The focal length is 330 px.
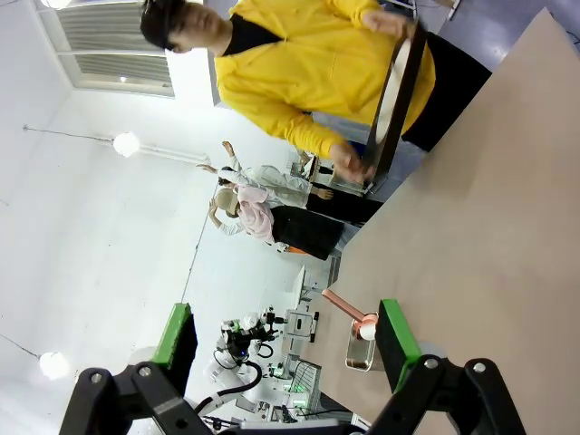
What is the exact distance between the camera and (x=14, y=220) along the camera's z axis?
3158 millimetres

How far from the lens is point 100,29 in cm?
293.1

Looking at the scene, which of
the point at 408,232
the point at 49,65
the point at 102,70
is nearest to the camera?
the point at 408,232

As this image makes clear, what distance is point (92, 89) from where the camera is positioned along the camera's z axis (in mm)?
3745

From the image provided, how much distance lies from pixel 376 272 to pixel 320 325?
1545 millimetres

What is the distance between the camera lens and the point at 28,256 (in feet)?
11.120

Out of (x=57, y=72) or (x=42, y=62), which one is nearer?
(x=42, y=62)

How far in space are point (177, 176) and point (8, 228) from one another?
260.8cm

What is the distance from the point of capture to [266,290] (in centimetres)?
466.2

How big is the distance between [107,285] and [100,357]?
0.992 m

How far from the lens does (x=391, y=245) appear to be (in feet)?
2.624

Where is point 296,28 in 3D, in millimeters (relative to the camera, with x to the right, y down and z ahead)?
(15, -504, 746)

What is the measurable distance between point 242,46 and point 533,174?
0.763 metres

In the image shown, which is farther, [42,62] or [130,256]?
[130,256]

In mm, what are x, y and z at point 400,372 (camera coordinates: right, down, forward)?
(38, 52, 102)

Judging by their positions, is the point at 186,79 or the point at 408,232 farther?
the point at 186,79

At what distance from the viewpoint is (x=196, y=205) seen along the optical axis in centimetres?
464.9

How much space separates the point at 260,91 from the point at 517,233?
0.749 m

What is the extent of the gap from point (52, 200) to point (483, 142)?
4969 millimetres

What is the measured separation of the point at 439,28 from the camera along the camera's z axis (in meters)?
2.700

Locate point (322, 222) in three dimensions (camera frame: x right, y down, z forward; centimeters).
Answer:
(23.1, -0.9, 243.3)

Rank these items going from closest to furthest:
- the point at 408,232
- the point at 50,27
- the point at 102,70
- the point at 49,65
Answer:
1. the point at 408,232
2. the point at 50,27
3. the point at 49,65
4. the point at 102,70

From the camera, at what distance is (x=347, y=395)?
31.15 inches
